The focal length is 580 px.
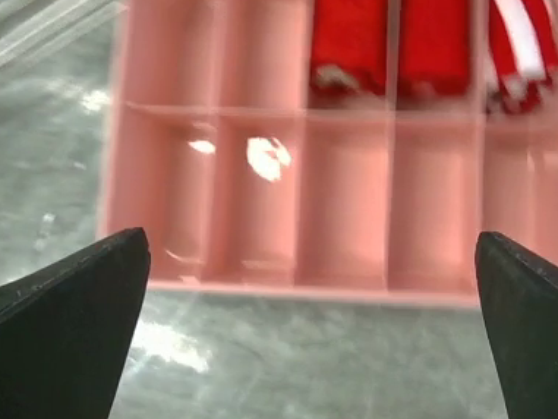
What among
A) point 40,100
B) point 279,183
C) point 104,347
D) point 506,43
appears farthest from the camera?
point 40,100

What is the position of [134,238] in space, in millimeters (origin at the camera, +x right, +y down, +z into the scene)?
(-35, 7, 145)

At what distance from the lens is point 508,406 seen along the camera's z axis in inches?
4.79

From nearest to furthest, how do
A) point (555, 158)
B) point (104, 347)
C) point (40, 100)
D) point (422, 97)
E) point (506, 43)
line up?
point (104, 347)
point (506, 43)
point (555, 158)
point (422, 97)
point (40, 100)

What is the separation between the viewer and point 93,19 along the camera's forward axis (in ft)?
1.57

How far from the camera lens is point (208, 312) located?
452 mm

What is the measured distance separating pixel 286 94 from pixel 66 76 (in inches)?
7.16

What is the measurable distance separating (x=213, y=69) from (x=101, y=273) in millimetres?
359

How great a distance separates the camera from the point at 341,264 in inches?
17.29

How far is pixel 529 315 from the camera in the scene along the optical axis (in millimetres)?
108

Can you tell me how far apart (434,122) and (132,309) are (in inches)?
11.77

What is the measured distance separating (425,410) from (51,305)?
14.79 inches

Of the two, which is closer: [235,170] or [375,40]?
[375,40]

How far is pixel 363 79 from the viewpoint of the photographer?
39.4 centimetres

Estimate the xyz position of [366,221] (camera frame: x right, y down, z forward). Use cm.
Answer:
(6.7, 0.9, 43.8)

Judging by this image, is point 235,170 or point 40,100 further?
point 40,100

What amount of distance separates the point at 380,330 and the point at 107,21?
1.083ft

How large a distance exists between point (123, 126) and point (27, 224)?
14.8cm

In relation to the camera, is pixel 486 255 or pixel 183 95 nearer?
pixel 486 255

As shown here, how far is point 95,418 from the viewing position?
0.411 ft

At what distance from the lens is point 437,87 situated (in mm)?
395

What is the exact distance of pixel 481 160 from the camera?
1.318ft

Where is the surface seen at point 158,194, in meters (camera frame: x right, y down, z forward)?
(-0.088, -0.012, 0.438)
